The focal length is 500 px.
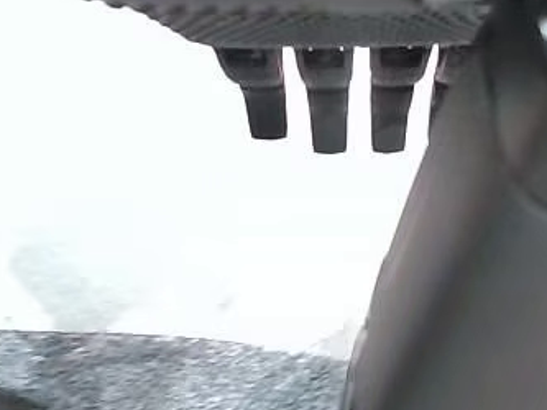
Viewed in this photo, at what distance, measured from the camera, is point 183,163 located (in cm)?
56.0

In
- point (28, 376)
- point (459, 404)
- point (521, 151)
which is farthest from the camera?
point (28, 376)

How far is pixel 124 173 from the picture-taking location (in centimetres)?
53.9

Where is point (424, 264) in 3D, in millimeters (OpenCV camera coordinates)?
(20, 8, 65)

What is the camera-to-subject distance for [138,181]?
543mm

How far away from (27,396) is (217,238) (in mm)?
204

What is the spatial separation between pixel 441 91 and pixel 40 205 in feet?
1.496

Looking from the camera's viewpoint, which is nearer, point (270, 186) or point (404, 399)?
point (404, 399)

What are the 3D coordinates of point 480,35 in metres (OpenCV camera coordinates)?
(0.026, -0.022, 0.059)

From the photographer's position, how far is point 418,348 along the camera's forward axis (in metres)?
0.068

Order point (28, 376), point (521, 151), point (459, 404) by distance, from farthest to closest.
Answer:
1. point (28, 376)
2. point (459, 404)
3. point (521, 151)

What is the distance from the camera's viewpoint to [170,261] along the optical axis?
535 mm

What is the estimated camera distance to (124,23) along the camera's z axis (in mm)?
569

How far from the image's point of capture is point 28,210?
0.508 metres

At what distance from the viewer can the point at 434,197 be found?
66 millimetres

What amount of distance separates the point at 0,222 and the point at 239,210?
0.695 feet

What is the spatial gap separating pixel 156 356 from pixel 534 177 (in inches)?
19.74

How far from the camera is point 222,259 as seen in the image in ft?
1.811

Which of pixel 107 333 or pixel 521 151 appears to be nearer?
pixel 521 151

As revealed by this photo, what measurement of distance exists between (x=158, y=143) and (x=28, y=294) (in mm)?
180

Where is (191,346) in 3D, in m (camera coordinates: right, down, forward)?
(-0.076, 0.138, 0.520)

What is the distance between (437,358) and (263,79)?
0.291 feet

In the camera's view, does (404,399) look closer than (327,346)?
Yes
